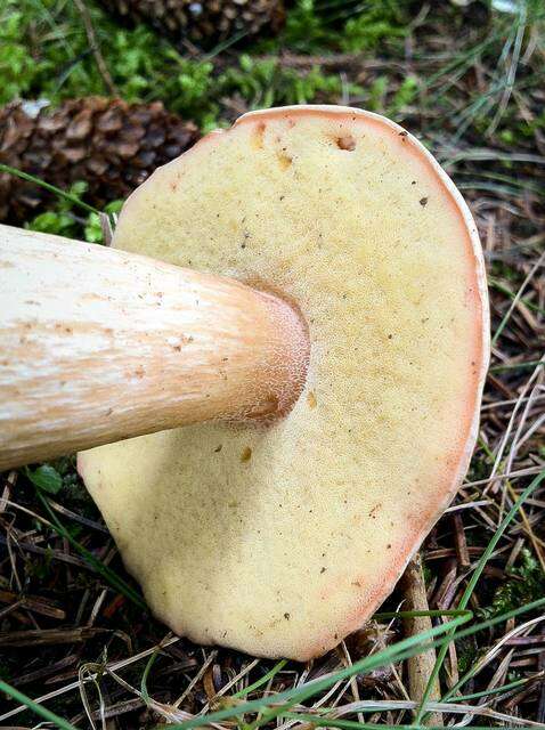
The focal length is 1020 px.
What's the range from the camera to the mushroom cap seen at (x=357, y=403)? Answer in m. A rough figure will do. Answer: I'd say 0.20 m.
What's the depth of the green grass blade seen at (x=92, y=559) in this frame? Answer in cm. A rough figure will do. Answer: Its depth is about 23 cm.
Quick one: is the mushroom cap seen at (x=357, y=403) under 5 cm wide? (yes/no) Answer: no
